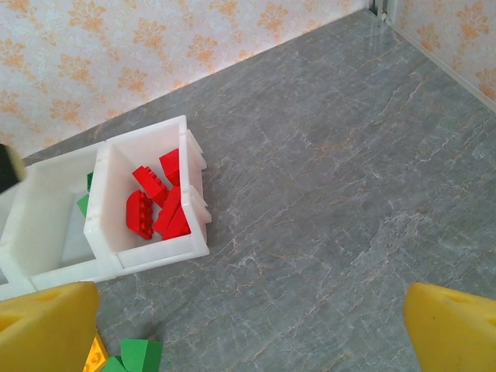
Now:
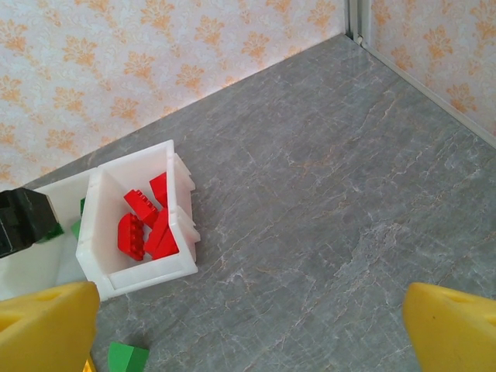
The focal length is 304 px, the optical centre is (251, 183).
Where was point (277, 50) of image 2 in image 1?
[296, 24]
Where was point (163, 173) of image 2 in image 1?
[175, 150]
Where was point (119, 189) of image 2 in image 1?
[128, 165]
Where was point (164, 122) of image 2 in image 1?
[174, 97]
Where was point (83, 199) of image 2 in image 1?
[90, 174]
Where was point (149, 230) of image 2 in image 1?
[159, 209]
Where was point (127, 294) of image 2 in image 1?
[135, 274]
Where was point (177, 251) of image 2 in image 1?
[188, 232]
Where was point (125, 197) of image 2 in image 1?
[133, 173]
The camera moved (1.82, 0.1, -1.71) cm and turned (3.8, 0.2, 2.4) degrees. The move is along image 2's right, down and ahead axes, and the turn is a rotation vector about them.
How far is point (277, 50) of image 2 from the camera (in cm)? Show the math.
Match in image 1: (296, 24)
Lens distortion: small
Without the rotation = (296, 24) rotated by (-3.8, -0.2, -2.4) degrees = (287, 47)
Disparity in x = 287 - 277 = 10 px
Pixels from centre = 287 - 251 = 36 px
Depth = (focal length * move right - pixels from centre * move ahead) / disparity = (304 * 1.82 - 36 * (-1.71)) / 10 = (553.28 - (-61.56)) / 10 = 614.84 / 10 = 61.5 cm
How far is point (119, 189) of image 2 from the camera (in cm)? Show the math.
Match in image 1: (128, 165)
Lens distortion: small
Without the rotation = (128, 165) rotated by (-3.8, -0.2, -2.4) degrees = (127, 190)
Disparity in x = 127 - 119 = 8 px, too small to triangulate
Depth ~ 45.0 cm
